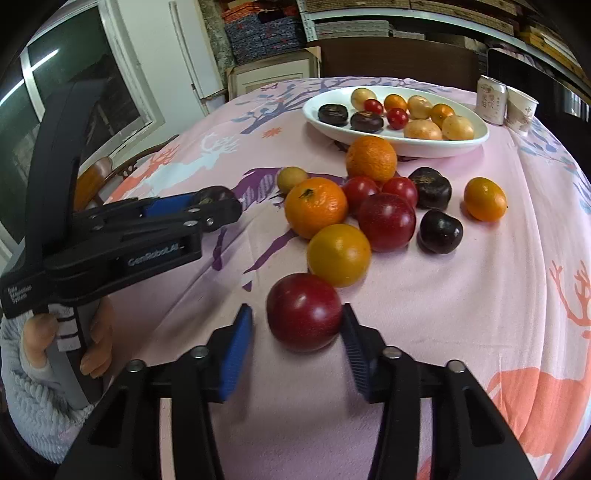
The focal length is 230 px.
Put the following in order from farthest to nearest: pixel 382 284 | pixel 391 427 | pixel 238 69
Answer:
pixel 238 69 → pixel 382 284 → pixel 391 427

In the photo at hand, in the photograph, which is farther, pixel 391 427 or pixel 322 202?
pixel 322 202

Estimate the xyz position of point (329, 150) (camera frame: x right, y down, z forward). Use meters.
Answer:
(0.037, -0.116, 0.241)

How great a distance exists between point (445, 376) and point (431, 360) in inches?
1.72

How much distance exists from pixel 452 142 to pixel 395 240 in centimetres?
12.4

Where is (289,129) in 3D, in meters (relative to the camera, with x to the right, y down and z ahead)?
(-0.011, -0.181, 0.301)

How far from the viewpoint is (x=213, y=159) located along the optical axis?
0.976 feet

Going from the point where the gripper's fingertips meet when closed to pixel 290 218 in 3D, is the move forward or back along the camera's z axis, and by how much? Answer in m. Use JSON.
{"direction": "forward", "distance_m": 0.023}

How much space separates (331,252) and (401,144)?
5.21 inches

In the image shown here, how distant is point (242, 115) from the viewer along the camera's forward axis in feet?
1.333

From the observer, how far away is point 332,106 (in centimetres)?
25.7

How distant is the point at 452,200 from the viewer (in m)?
0.162

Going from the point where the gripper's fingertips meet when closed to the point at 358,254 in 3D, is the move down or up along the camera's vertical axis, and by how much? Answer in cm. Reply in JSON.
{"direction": "up", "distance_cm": 3.5}

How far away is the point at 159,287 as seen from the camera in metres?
0.169

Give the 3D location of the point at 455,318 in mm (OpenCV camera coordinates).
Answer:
(94, 39, 107)

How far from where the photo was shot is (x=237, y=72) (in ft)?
3.564

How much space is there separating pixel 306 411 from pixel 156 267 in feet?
0.336

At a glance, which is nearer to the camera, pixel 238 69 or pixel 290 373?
pixel 290 373

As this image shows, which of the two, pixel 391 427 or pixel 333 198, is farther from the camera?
pixel 333 198

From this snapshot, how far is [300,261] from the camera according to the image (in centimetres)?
15.8

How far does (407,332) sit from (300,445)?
8.4cm

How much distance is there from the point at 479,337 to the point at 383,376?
0.081 m

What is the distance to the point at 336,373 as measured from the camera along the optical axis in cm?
10.7

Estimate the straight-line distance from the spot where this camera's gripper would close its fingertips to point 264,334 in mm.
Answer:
25

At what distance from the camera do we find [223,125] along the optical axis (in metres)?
0.376

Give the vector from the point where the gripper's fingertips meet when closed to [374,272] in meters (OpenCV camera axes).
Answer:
(0.049, -0.023, 0.011)

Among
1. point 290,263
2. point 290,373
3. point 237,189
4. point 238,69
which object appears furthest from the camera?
point 238,69
